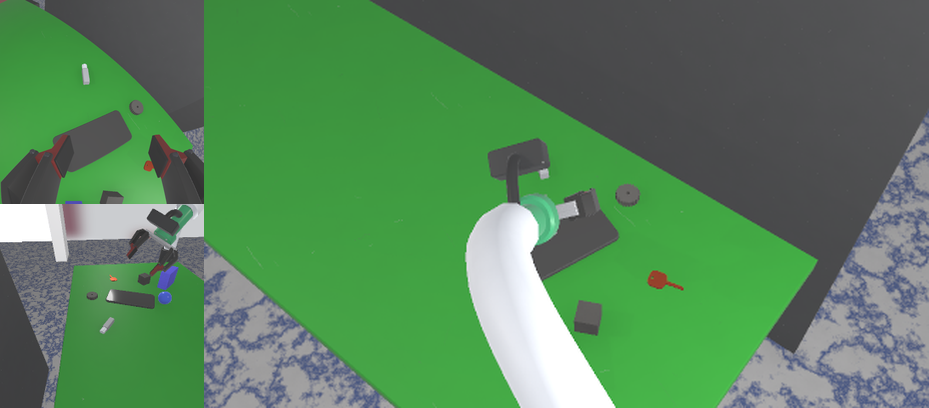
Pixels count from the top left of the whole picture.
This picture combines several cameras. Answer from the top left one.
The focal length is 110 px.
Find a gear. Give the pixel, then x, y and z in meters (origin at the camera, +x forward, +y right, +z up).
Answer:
(136, 107), at (0.245, 0.081, -0.014)

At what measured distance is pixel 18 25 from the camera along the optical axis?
26.5 cm

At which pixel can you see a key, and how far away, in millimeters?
[148, 166], 203 millimeters

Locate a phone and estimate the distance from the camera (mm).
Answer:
(96, 139), 197 mm

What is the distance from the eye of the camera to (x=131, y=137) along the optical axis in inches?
8.86

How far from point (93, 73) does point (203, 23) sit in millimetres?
491

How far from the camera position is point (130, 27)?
464 mm

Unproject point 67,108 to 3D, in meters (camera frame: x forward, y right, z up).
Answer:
(0.213, -0.070, -0.013)

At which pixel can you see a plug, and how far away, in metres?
(85,74), 0.239 metres

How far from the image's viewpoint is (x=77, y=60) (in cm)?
26.5

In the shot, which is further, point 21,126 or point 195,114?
point 195,114

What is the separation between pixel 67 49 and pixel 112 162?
0.307 meters

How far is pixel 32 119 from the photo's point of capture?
0.183m

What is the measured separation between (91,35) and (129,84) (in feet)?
1.991

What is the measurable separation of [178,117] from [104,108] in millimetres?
1406

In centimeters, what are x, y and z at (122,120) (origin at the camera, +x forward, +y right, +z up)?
(22.6, 4.4, -4.0)

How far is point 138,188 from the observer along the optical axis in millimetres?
179

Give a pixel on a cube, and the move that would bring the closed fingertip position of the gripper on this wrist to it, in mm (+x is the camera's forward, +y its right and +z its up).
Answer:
(111, 197), offset (39, 4, -126)

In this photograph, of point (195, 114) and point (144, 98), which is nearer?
point (144, 98)

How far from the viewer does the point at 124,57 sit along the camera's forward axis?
63.0cm

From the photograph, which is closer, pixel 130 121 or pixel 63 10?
pixel 130 121

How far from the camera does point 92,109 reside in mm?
227
